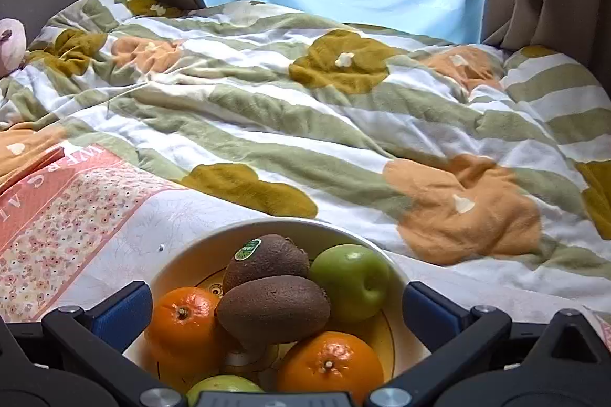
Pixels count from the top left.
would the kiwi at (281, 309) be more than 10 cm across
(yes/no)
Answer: no
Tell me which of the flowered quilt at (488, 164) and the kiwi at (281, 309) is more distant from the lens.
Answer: flowered quilt
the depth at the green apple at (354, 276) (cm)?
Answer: 24
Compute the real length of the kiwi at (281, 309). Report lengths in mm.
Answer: 66
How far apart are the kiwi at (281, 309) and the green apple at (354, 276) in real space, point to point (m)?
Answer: 0.05
